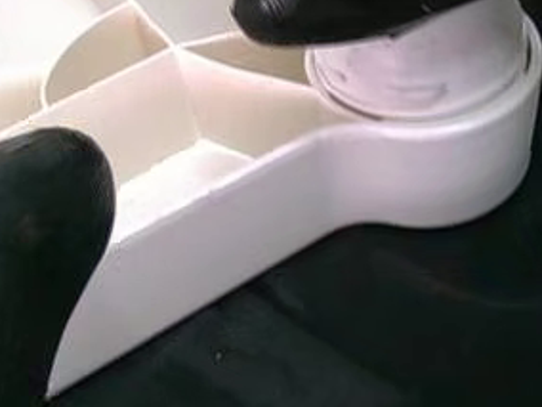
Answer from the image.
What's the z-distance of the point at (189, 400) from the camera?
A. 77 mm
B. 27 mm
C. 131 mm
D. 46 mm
C
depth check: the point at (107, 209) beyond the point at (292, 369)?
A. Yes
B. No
B
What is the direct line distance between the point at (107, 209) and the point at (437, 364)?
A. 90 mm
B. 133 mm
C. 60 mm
C
